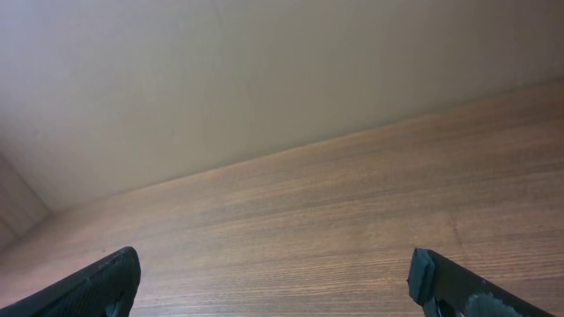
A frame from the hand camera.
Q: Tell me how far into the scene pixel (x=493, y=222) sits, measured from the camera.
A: 29.6 cm
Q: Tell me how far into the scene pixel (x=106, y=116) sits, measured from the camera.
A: 72.4 cm
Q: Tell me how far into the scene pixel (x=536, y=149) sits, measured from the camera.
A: 36.5 cm
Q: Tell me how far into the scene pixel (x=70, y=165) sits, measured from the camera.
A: 83.2 cm
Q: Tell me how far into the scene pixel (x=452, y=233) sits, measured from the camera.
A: 30.2 cm
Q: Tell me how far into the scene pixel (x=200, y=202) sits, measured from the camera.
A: 59.1 cm
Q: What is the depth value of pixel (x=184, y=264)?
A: 42.7 cm
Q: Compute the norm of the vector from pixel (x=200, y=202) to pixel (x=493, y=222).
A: 48.7 cm
